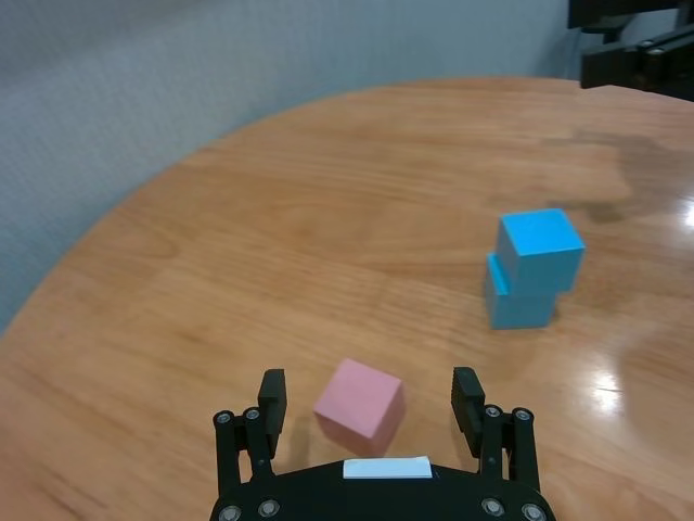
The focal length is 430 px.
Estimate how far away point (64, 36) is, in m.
0.331
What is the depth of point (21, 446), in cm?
23.2
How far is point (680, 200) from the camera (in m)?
0.283
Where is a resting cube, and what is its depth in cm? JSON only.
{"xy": [360, 409], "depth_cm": 18.3}
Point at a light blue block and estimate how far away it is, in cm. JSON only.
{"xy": [540, 249], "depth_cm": 19.2}
